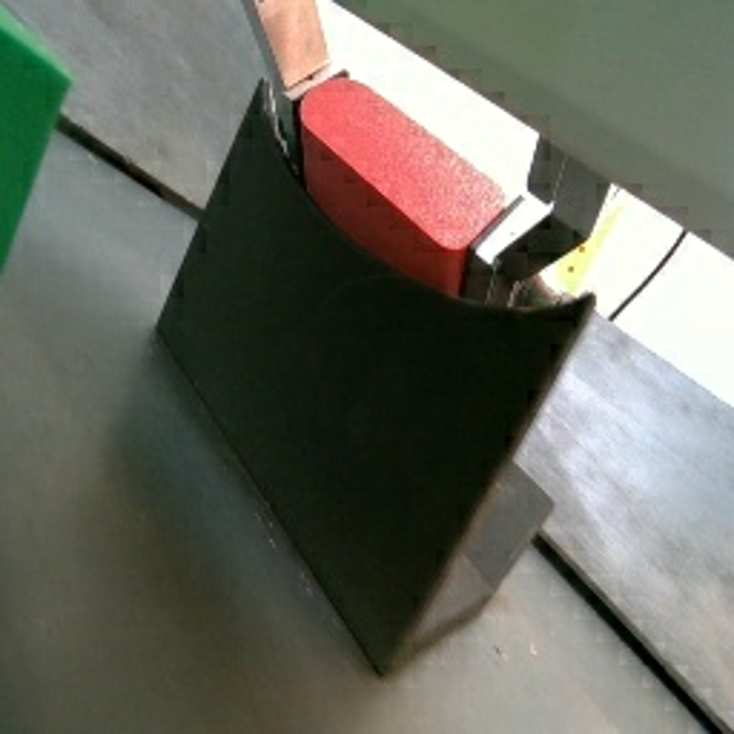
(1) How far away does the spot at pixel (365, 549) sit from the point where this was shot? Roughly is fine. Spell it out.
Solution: eleven centimetres
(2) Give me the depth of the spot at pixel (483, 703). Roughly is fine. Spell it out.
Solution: eleven centimetres
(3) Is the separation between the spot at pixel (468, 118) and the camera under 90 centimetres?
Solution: yes
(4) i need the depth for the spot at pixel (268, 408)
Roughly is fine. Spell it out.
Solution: thirteen centimetres
